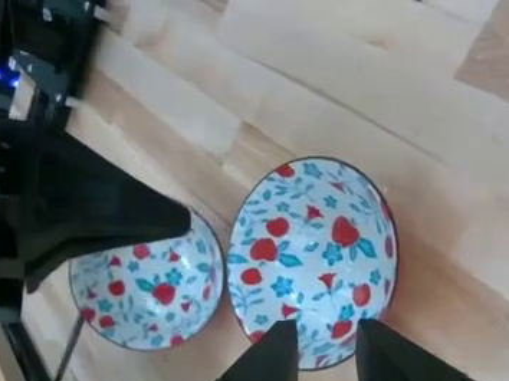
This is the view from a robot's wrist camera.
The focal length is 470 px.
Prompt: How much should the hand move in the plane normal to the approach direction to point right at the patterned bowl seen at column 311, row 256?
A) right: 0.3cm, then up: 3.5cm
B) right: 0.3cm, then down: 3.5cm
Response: B) right: 0.3cm, then down: 3.5cm

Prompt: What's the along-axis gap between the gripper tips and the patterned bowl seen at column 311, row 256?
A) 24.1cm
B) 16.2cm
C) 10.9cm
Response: B) 16.2cm

